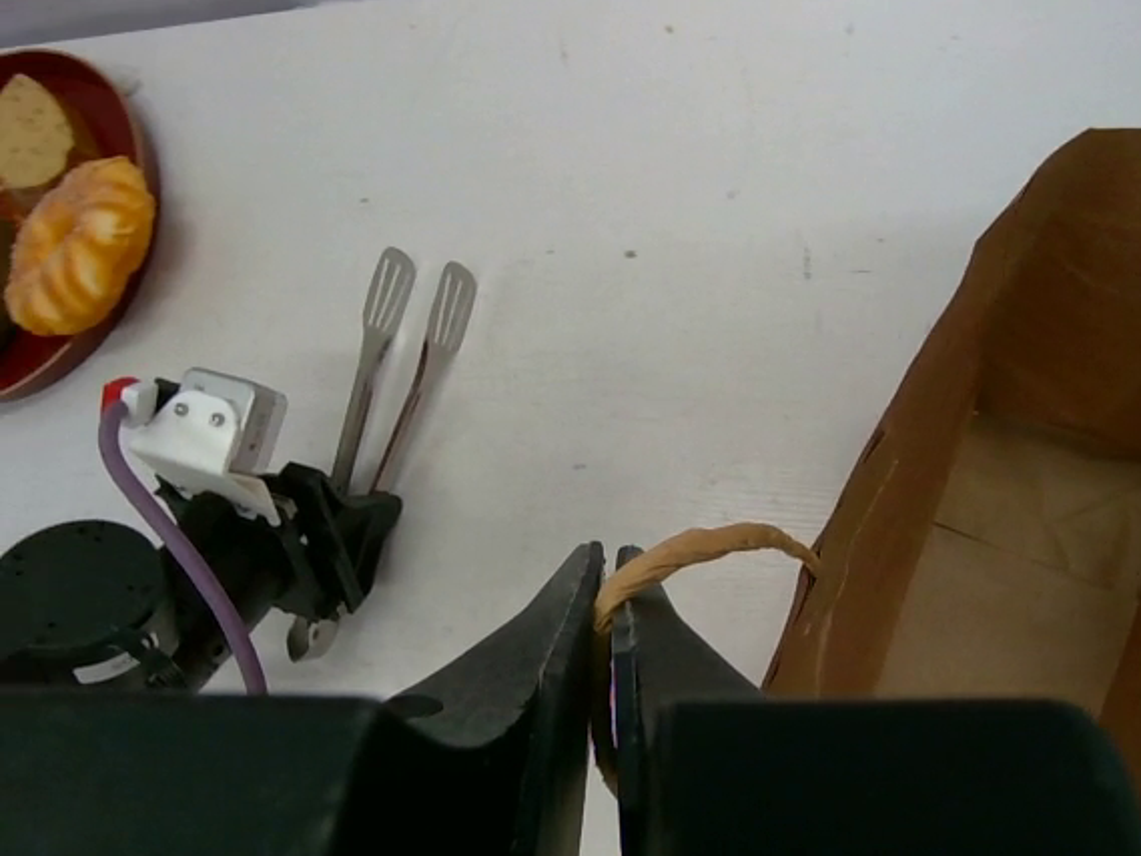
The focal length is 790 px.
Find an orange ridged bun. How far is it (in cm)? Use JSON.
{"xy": [83, 241], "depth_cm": 52.7}
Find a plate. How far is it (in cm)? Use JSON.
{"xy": [33, 361], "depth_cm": 60.7}
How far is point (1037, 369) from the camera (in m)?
0.368
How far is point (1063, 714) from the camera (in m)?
0.036
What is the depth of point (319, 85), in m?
0.590
